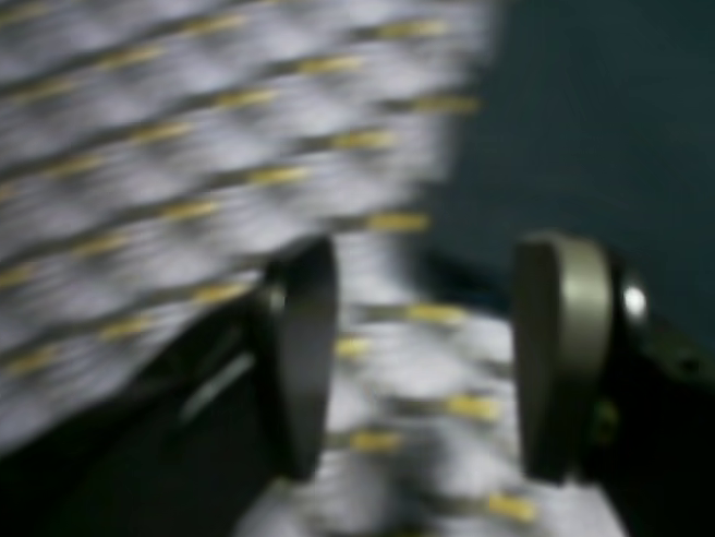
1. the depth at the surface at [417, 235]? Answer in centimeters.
I'd say 17.1 cm.
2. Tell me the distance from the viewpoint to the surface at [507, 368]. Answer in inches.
6.2 in or so.
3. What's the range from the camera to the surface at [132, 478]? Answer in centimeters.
6.6 cm.
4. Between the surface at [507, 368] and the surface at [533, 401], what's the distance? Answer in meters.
The distance is about 0.065 m.
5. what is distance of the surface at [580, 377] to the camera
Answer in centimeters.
Roughly 8.3 cm.
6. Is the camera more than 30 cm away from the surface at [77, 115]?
no
